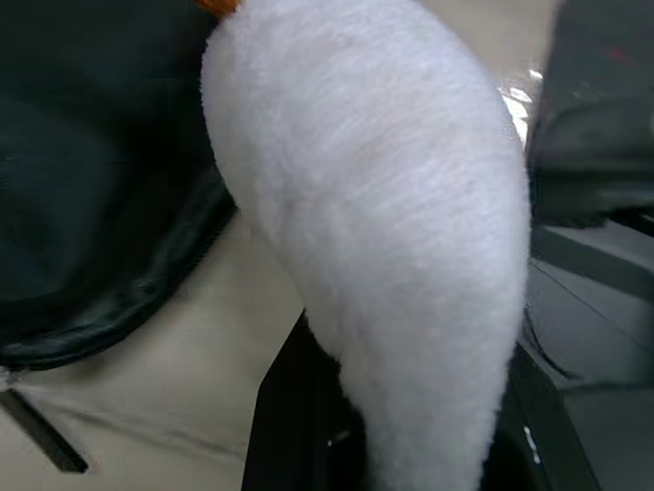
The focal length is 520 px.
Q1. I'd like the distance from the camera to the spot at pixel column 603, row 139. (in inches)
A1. Approximately 16.0 in

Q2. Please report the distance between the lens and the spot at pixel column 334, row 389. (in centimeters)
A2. Approximately 6.5 cm

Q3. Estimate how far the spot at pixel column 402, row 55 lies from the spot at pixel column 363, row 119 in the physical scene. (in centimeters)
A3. Approximately 1.0 cm

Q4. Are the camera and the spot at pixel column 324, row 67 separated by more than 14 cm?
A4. No

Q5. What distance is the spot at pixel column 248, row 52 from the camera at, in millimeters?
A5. Approximately 64 mm

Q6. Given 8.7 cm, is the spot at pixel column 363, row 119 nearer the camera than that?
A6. Yes

